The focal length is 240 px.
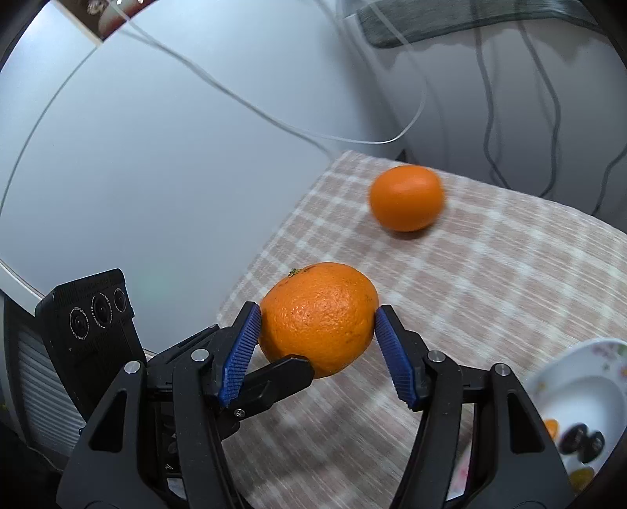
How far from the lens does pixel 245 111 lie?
276mm

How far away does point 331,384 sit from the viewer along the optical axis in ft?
0.631

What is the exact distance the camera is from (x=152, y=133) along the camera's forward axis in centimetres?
21.5

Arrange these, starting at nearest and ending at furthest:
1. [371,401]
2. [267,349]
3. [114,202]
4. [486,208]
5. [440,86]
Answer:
[267,349], [371,401], [486,208], [114,202], [440,86]

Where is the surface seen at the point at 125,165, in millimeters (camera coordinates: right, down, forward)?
(-225, -97, 208)

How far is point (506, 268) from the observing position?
0.155 m

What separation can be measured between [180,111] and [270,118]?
12.6 centimetres

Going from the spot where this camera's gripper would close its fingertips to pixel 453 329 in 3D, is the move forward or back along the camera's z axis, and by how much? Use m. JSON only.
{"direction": "forward", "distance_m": 0.032}

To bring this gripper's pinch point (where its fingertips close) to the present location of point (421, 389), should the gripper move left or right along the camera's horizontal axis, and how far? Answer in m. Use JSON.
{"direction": "right", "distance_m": 0.032}

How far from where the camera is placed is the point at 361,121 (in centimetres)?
39.6

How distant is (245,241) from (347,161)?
194 millimetres

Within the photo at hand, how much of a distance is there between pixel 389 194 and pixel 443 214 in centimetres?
6.7

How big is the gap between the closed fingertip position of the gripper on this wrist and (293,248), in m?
0.195

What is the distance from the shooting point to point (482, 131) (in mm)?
306

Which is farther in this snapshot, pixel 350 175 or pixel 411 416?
pixel 350 175

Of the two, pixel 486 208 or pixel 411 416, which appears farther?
pixel 486 208

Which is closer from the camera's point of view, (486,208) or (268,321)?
(268,321)

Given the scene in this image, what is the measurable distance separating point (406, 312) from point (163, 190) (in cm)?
29.9

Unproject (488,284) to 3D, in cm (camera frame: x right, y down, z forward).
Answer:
(14.2, 3.0, 16.0)

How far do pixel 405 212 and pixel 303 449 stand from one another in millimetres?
238

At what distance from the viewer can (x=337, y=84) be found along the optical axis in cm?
34.0

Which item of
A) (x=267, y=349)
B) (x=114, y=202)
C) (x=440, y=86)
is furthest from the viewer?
(x=440, y=86)

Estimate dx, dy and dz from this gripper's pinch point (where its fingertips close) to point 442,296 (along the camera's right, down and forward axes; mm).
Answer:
(105, 5, 51)

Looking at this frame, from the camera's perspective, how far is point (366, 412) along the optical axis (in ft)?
0.528

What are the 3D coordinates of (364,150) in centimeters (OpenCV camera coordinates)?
(9.1, -18.3, 42.2)

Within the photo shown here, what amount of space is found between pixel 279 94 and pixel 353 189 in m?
0.175

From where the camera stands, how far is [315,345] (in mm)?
102
